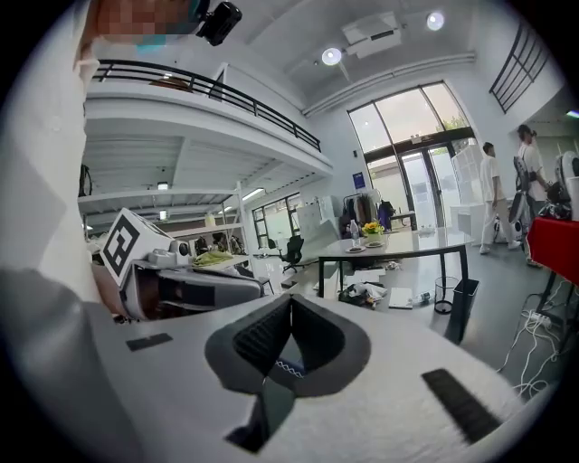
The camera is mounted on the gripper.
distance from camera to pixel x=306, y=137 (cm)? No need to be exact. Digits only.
366

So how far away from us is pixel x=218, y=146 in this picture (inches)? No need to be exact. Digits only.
81

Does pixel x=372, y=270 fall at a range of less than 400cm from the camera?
Yes.

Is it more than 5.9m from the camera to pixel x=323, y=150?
No.

